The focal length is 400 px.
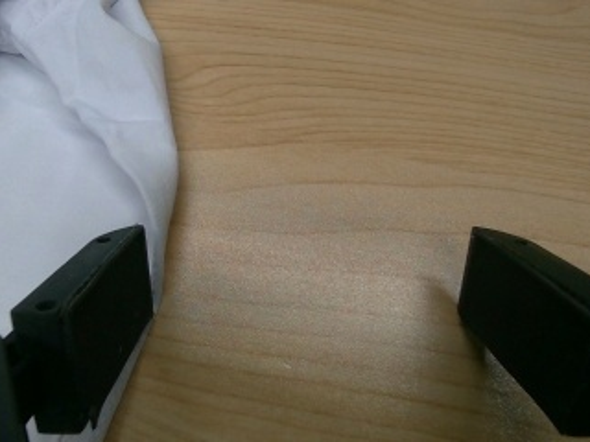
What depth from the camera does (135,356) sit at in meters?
0.093

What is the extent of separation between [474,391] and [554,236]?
5.1 cm

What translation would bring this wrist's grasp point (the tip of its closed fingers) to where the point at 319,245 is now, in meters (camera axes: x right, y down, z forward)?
(0.005, 0.000, -0.001)

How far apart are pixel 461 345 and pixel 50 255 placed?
0.356 feet

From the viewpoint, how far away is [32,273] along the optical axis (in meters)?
0.101

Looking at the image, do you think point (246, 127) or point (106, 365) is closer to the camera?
point (106, 365)

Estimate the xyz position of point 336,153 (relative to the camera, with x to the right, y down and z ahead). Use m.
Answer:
(0.013, -0.021, 0.127)

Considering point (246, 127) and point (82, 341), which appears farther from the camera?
point (246, 127)

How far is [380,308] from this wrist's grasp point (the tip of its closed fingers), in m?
0.027

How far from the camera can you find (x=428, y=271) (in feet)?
0.358

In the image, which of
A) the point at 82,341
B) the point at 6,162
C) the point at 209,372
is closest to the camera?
the point at 82,341

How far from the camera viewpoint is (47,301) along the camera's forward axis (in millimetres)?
57

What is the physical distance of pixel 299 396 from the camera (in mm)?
92

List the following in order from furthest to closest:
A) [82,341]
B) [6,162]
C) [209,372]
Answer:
[6,162], [209,372], [82,341]

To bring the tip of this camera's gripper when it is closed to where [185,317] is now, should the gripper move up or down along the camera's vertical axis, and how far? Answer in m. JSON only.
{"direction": "down", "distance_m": 0.018}

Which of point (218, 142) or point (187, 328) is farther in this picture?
point (218, 142)

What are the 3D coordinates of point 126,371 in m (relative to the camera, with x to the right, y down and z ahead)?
(-0.039, 0.034, 0.089)

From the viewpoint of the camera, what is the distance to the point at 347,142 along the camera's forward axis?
0.426 feet

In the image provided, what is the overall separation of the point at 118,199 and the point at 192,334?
0.045 metres

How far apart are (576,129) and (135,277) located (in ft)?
0.469

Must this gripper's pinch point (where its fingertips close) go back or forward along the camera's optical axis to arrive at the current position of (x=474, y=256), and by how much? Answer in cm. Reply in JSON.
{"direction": "back", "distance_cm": 2.7}

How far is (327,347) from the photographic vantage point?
9.8cm

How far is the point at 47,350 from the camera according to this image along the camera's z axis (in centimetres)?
5.6

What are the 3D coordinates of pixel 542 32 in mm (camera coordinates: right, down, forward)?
(96, -74, 161)

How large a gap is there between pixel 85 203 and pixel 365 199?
0.081 metres

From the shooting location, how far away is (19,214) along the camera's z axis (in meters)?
0.109

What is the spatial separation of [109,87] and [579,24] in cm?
17.8
